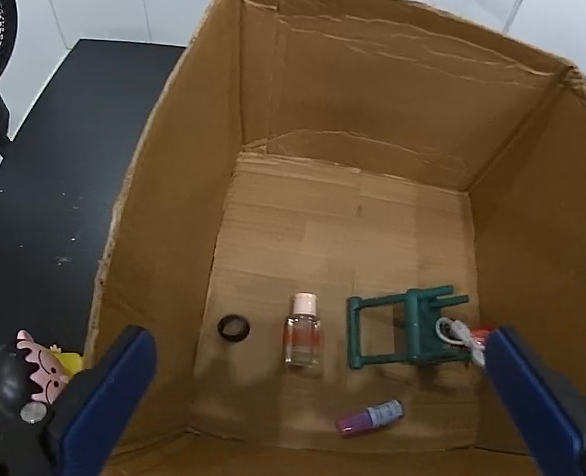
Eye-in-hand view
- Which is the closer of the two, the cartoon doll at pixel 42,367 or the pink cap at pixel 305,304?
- The cartoon doll.
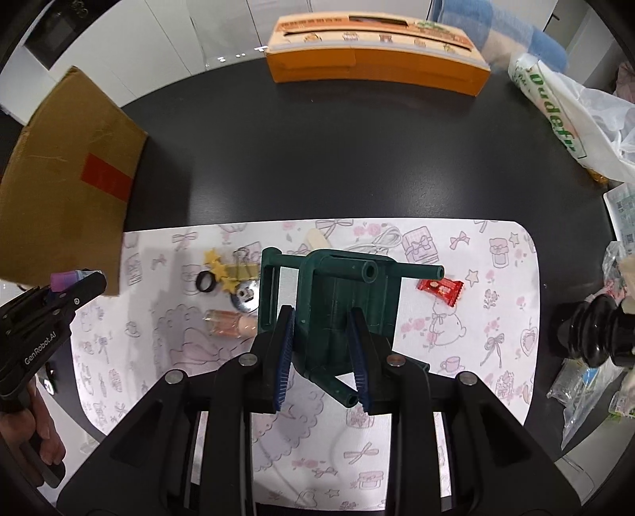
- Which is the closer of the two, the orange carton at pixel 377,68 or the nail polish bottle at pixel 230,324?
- The nail polish bottle.
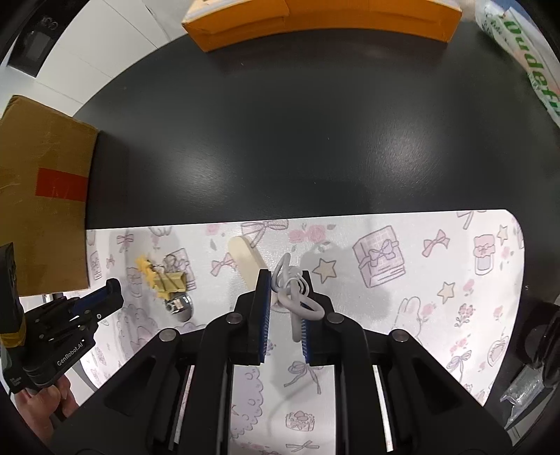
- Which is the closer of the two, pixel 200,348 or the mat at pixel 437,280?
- Pixel 200,348.
